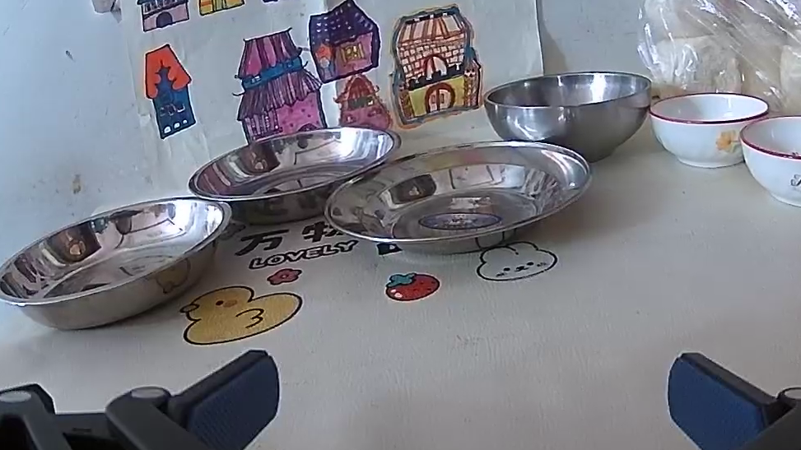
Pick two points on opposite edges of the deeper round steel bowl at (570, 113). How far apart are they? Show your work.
Actual size: about 11.3 cm
Opposite edges: (487, 117), (645, 117)
Size in the image = 645 - 487 = 158 px
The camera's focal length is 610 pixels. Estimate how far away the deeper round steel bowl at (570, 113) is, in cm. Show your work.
Depth = focal length * actual size / size in the image = 610 * 11.3 / 158 = 43.6 cm
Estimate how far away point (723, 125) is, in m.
0.366
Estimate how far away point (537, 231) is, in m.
0.346
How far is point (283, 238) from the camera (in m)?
0.385
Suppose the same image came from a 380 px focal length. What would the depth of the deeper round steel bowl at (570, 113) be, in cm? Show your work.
Depth = focal length * actual size / size in the image = 380 * 11.3 / 158 = 27.2 cm
